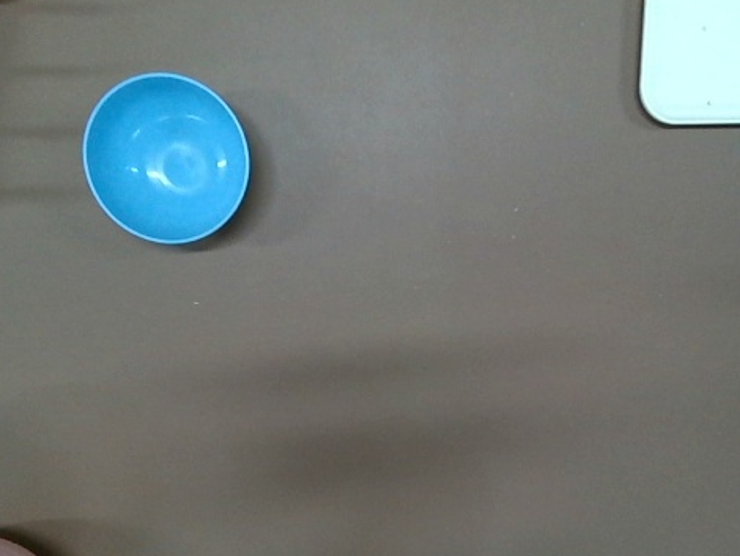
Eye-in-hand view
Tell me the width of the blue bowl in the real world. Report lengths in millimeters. about 130 millimeters
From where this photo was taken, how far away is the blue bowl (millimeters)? about 527 millimeters
